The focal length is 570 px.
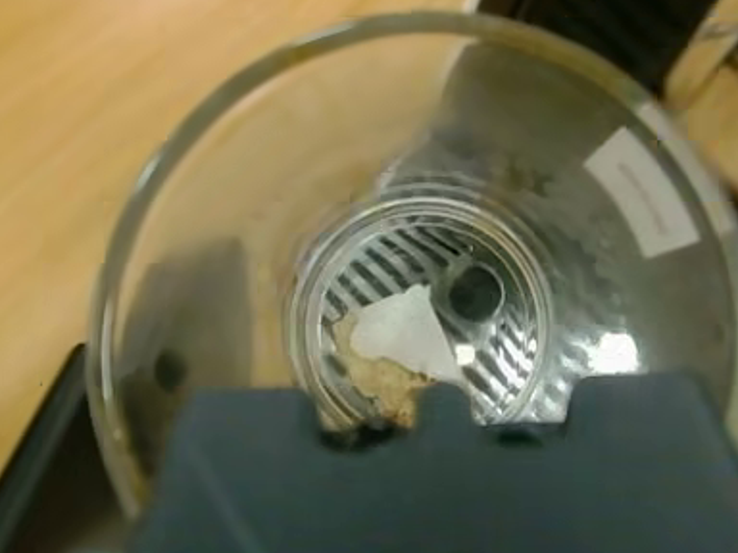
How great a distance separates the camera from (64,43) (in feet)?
0.61

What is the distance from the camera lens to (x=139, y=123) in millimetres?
182

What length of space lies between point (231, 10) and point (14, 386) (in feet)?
0.43

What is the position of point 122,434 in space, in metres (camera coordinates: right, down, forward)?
(-0.035, 0.023, 0.085)

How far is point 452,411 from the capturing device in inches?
2.21

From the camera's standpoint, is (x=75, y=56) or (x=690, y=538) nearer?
(x=690, y=538)

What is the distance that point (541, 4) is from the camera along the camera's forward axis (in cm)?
8.6

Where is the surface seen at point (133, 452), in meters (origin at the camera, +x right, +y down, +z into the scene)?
(-0.034, 0.025, 0.086)

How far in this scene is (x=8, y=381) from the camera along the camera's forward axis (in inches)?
6.49

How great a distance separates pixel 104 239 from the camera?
0.572 ft

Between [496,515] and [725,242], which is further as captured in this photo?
[725,242]

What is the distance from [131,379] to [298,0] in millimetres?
153

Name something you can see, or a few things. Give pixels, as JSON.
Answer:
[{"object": "clear glass cup", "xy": [421, 271]}]

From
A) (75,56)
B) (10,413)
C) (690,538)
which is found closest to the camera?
(690,538)

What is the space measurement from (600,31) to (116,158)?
148mm

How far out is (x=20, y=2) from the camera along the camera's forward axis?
0.614 feet

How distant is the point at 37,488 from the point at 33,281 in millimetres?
112

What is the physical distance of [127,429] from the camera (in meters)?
0.09
